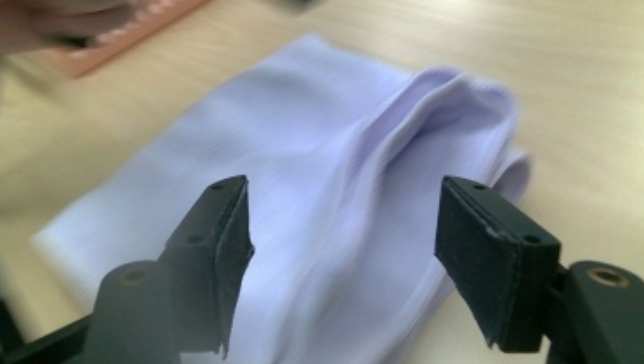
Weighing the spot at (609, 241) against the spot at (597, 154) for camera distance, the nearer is the spot at (609, 241).
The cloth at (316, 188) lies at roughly 218 mm from the camera.
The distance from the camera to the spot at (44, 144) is 303 mm.
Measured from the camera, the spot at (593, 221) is 189 mm away.
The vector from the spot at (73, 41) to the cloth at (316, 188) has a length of 157 mm.
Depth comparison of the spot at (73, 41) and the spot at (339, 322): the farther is the spot at (73, 41).
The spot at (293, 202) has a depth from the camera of 219 mm.
